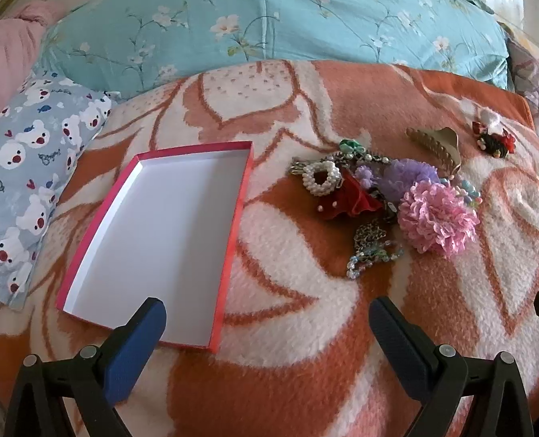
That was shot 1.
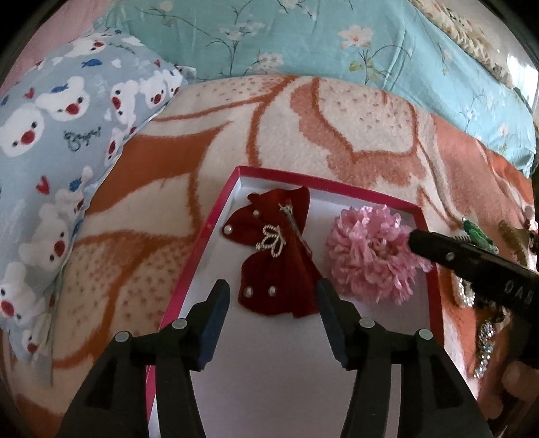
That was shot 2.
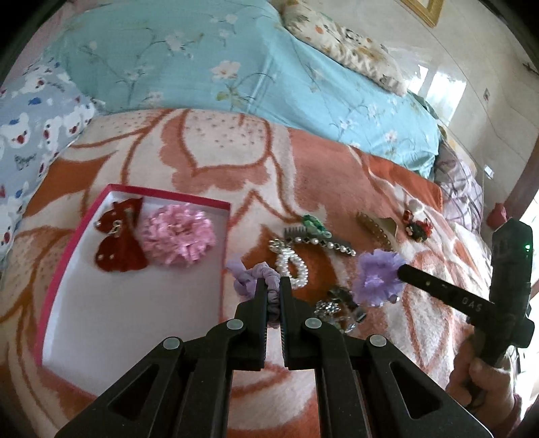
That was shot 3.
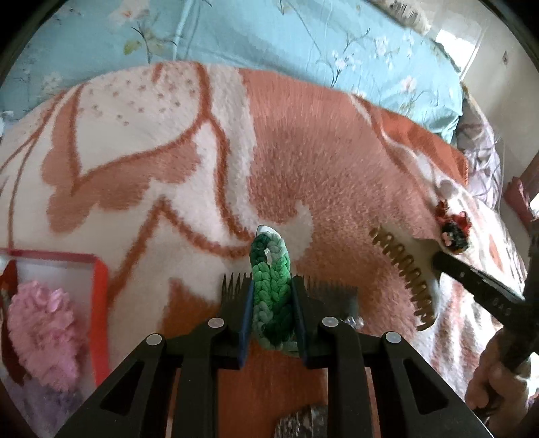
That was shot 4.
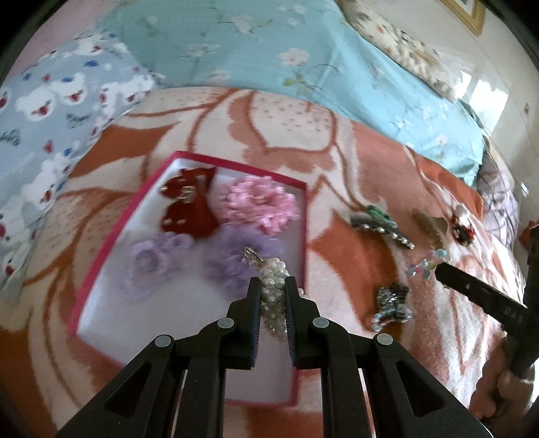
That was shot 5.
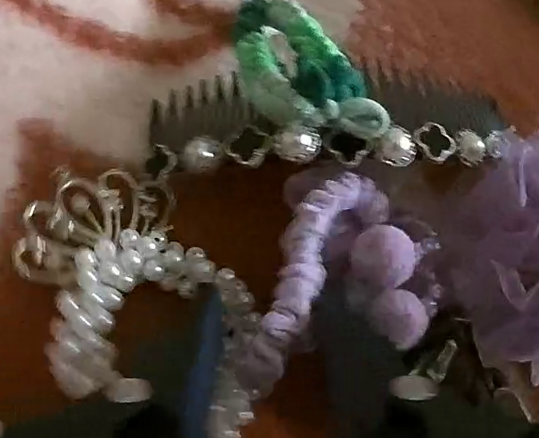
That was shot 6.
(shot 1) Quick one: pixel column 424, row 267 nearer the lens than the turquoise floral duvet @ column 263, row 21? yep
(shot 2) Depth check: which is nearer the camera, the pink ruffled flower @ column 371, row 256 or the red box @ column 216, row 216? the pink ruffled flower
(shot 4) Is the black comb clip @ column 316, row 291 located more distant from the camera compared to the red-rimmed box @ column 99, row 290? yep
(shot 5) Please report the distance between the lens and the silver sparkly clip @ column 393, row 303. ~25.4cm
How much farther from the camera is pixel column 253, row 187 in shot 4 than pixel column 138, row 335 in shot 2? 6.8cm
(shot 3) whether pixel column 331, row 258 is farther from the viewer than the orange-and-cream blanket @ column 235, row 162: nope
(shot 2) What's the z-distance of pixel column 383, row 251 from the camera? ~15.3cm
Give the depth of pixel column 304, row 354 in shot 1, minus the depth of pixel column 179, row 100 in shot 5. -17.8cm
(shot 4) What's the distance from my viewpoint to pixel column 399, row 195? ~23.2cm
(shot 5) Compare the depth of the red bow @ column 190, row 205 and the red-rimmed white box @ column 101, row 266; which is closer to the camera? the red-rimmed white box
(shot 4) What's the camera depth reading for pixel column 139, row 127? ~17.3cm
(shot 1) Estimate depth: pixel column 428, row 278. ~21.0cm
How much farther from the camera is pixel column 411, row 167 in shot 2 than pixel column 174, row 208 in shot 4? 10.7cm
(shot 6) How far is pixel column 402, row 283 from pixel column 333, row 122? ~4.5cm
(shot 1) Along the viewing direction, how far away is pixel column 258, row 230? ~28.8cm
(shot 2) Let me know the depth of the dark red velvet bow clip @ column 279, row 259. ~16.3cm
